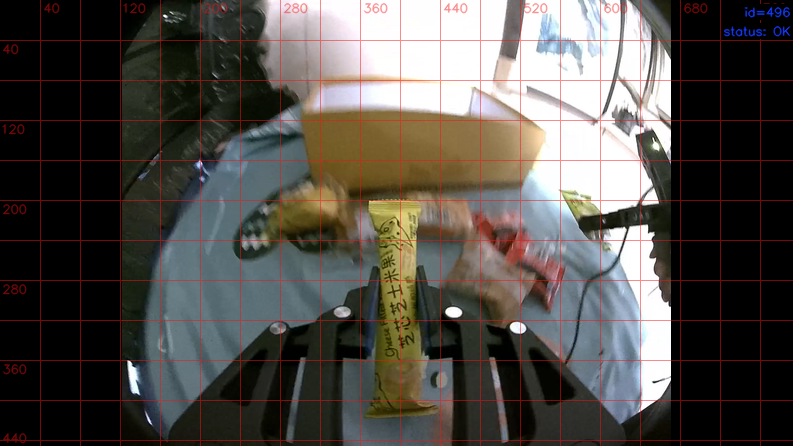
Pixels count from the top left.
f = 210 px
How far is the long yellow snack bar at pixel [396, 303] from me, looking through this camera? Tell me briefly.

Approximately 95 millimetres.

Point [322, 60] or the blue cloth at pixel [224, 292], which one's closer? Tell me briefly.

The nearer one is the blue cloth at pixel [224, 292].

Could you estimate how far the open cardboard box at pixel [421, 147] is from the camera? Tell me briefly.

Approximately 223 millimetres.

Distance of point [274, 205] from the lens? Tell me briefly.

Around 247 millimetres.

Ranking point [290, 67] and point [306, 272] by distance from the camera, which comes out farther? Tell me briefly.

Point [290, 67] is farther.

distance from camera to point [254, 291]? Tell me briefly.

Looks like 169 millimetres.

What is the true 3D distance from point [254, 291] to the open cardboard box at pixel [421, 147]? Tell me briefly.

Roughly 233 millimetres in a straight line.

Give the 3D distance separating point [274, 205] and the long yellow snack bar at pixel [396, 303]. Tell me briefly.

Estimated: 230 millimetres.

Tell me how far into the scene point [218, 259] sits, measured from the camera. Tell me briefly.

Close to 184 millimetres.

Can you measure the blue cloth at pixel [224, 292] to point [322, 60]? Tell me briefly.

Roughly 464 millimetres in a straight line.

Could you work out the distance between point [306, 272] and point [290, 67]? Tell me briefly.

Just about 438 millimetres.

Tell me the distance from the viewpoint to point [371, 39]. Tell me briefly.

Somewhere near 326 millimetres.

